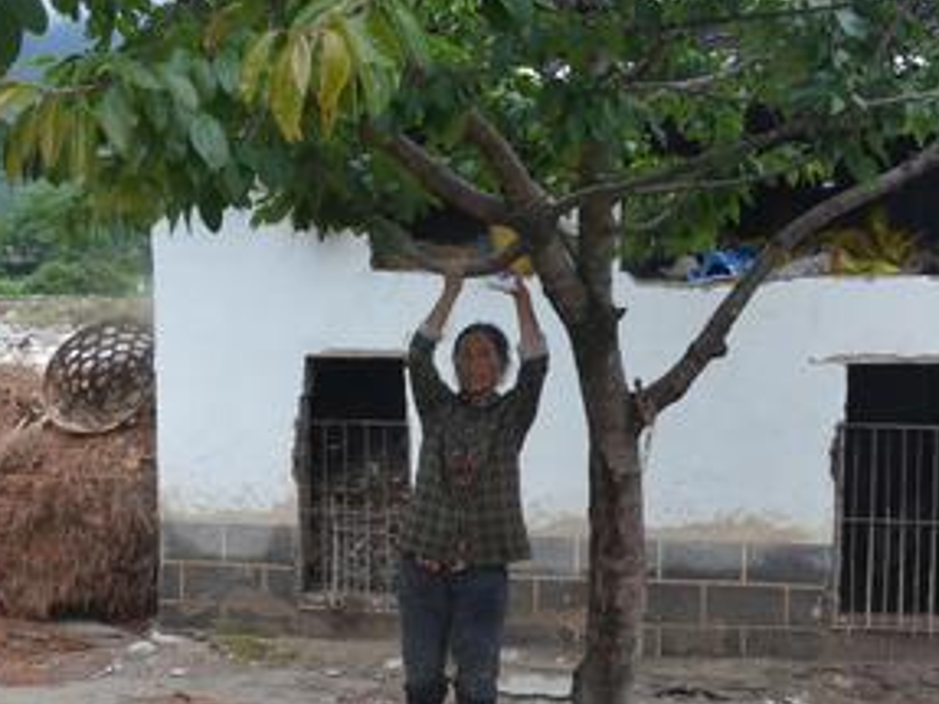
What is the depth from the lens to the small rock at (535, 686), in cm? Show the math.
Edges: (498, 683), (572, 687)
Actual size across the view ~ 37.0 cm
Apparent size = sqrt((572 - 498)**2 + (687 - 683)**2) = 74 px
Focal length ~ 1590 px
Distance = focal length * actual size / apparent size = 1590 * 37.0 / 74 = 795.0 cm
